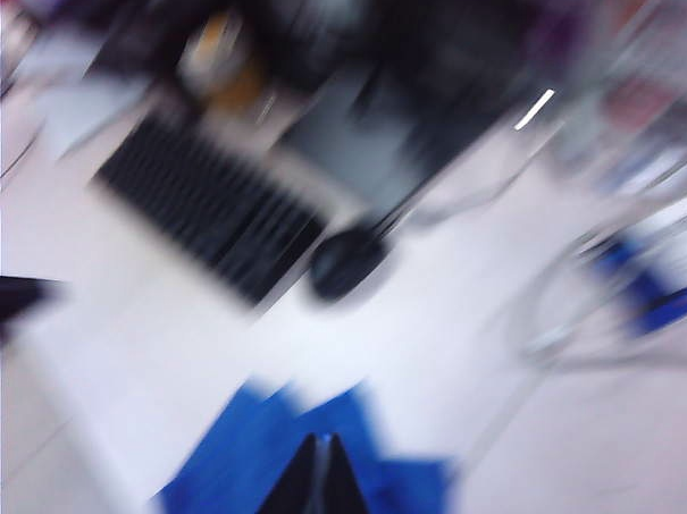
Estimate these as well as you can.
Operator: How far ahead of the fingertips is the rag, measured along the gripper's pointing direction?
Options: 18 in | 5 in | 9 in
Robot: 9 in
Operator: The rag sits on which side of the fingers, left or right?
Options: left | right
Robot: left
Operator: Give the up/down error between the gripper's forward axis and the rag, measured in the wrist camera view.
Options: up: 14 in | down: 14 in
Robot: down: 14 in
